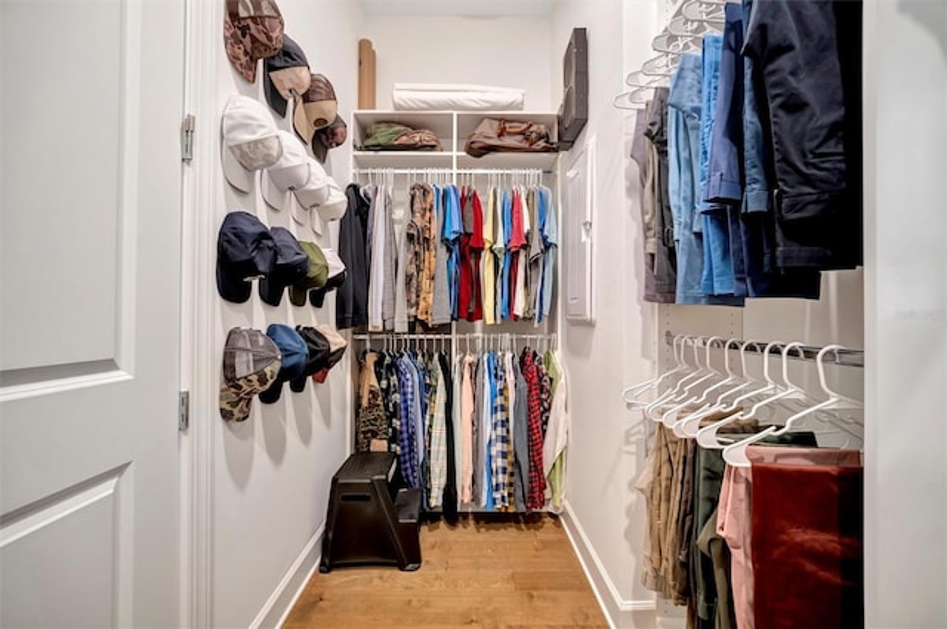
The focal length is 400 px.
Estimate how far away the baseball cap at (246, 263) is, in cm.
113.1
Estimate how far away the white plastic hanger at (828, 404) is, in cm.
75.6
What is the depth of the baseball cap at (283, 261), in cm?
126.7
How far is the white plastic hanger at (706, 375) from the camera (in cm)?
106.2
